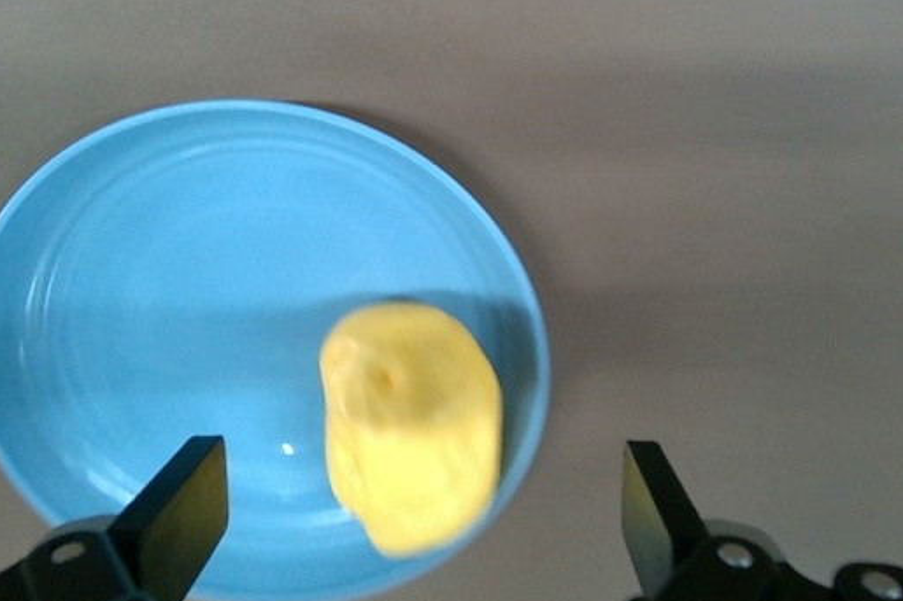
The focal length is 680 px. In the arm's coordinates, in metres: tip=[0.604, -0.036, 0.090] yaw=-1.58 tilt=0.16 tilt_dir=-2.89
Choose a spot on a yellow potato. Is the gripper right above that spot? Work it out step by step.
Yellow potato: pixel (414, 426)
Where the gripper would land: (433, 340)
Gap right in the image ~ -0.006 m
Gap up in the image ~ -0.022 m
Image right, in the arm's axes = (cos(yaw), sin(yaw)) = (cos(-1.58), sin(-1.58)) = (-0.009, -1.000)
Image up, in the arm's axes = (-sin(yaw), cos(yaw)) = (1.000, -0.009)
Move = gap right * image right + gap up * image up = -0.006 * (-0.009, -1.000) + (-0.022) * (1.000, -0.009) = (-0.022, 0.006) m
New position = tip + move = (0.604, -0.036) + (-0.022, 0.006) = (0.582, -0.030) m
Length of the move = sqrt((-0.022)**2 + 0.006**2) = 0.023 m
Lined up (within 0.02 m)? 0.023 >= 0.02, so no
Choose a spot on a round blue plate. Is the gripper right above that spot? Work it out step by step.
Round blue plate: pixel (141, 295)
Where the gripper would land: (433, 340)
Gap right in the image ~ -0.107 m
Gap up in the image ~ 0.005 m
Image right, in the arm's axes = (cos(yaw), sin(yaw)) = (cos(-1.58), sin(-1.58)) = (-0.009, -1.000)
Image up, in the arm's axes = (-sin(yaw), cos(yaw)) = (1.000, -0.009)
Move = gap right * image right + gap up * image up = -0.107 * (-0.009, -1.000) + 0.005 * (1.000, -0.009) = (0.006, 0.107) m
New position = tip + move = (0.604, -0.036) + (0.006, 0.107) = (0.610, 0.071) m
Length of the move = sqrt(0.006**2 + 0.107**2) = 0.107 m
Lined up (within 0.02 m)? 0.107 >= 0.02, so no
